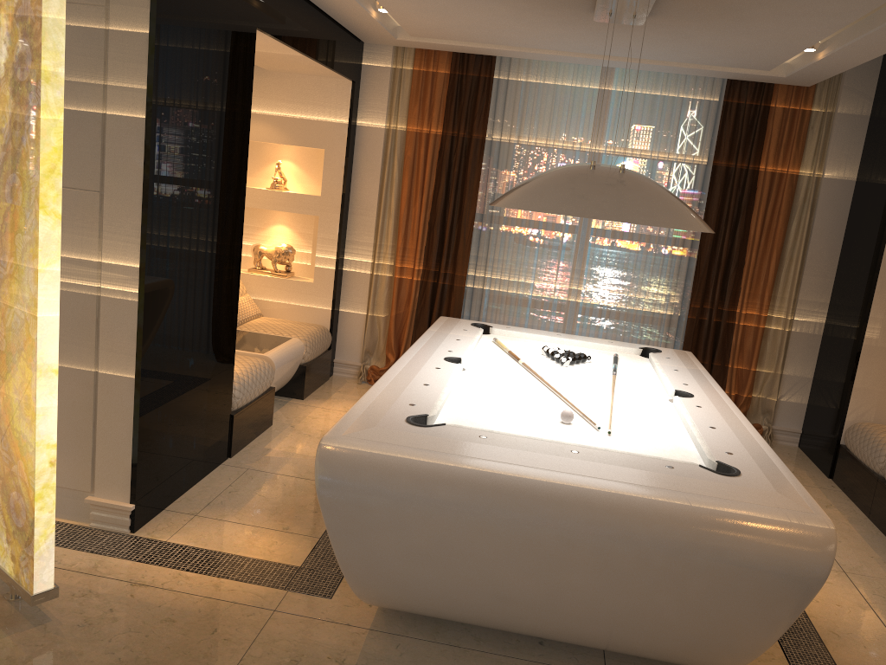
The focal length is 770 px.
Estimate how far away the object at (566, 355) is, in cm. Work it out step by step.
Endpoints: (542, 350), (591, 359)
Real span ≈ 27.8 cm
Span in the image = sqrt((591 - 542)^2 + (359 - 350)^2) = 50 px
Distance from the camera = focal length * real span / span in the image = 770 * 27.8 / 50 = 428.1 cm
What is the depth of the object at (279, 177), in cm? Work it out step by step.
Endpoints: (278, 160), (278, 191)
Real span ≈ 24.6 cm
Span in the image = 191 - 160 = 31 px
Distance from the camera = focal length * real span / span in the image = 770 * 24.6 / 31 = 611.0 cm
